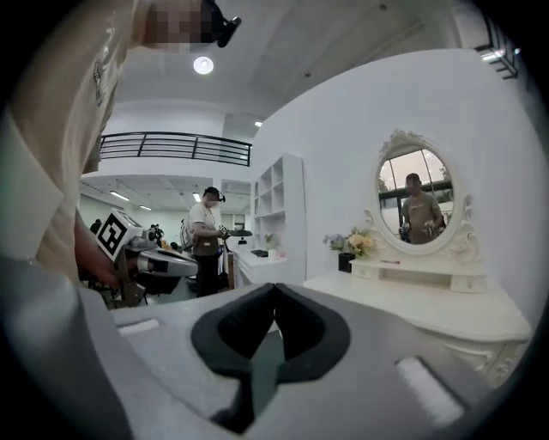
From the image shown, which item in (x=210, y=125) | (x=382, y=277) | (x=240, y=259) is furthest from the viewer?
(x=210, y=125)

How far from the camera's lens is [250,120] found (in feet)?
13.561

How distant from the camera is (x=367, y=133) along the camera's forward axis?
75.7 cm

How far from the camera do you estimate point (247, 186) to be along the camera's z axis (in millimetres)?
3769

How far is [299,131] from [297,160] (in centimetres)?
47.9

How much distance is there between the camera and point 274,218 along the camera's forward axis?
2.006 m

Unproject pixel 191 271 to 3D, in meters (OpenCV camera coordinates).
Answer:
(-0.147, 0.095, 0.199)

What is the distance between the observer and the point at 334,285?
25.15 inches

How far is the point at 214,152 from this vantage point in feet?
10.678

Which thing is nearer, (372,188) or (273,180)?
(372,188)

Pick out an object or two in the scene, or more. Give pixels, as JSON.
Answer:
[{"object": "mirror", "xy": [419, 202]}, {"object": "person", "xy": [206, 237]}]

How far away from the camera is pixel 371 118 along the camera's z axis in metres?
0.708

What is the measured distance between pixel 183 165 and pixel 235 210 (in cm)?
259.4

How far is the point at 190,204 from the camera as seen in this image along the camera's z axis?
5.149 meters

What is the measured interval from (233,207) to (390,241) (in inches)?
190.32

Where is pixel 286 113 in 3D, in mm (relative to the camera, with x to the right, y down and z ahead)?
(203, -1810, 1865)

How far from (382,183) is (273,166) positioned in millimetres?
1260

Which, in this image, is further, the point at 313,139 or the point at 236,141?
the point at 236,141
